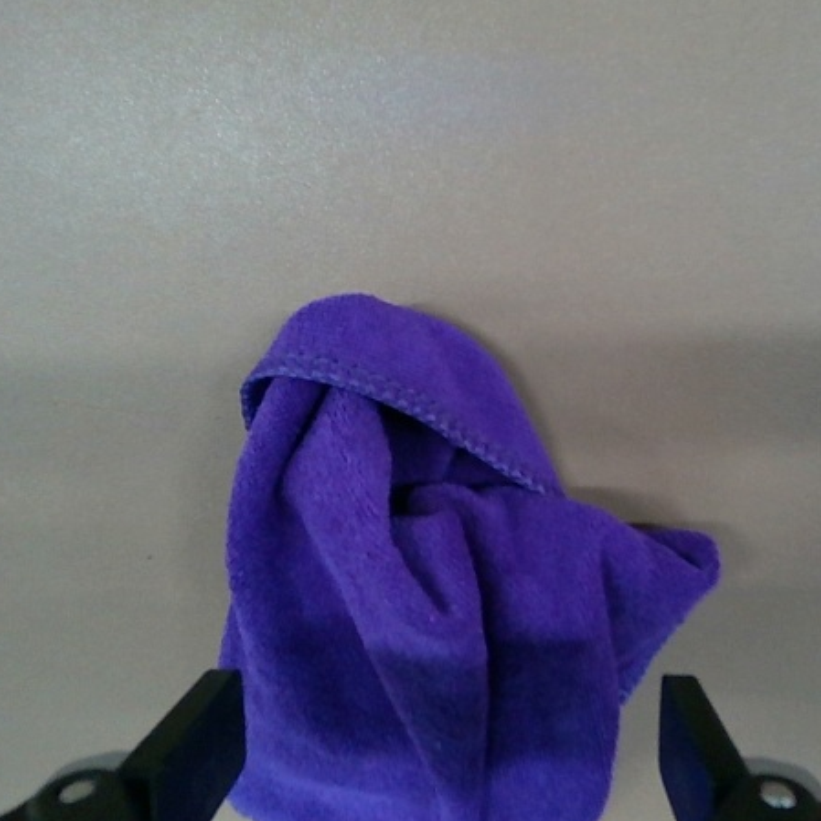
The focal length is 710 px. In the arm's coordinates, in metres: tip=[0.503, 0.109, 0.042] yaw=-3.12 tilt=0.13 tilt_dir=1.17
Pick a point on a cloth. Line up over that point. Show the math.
Cloth: at (410, 613)
Spot straight below the gripper: (458, 688)
Gap right in the image ≈ -0.010 m
Gap up in the image ≈ 0.022 m
Image right, in the arm's axes = (cos(yaw), sin(yaw)) = (cos(-3.12), sin(-3.12)) = (-1.000, -0.022)
Image up, in the arm's axes = (-sin(yaw), cos(yaw)) = (0.022, -1.000)
Move = gap right × image right + gap up × image up = -0.010 × (-1.000, -0.022) + 0.022 × (0.022, -1.000) = (0.010, -0.022) m
Goal = tip + move = (0.503, 0.109) + (0.010, -0.022) = (0.513, 0.087) m
Length of the move = √(0.010² + (-0.022)²) = 0.024 m
Lined up already (within 0.02 m)? 0.024 ≥ 0.02, so no
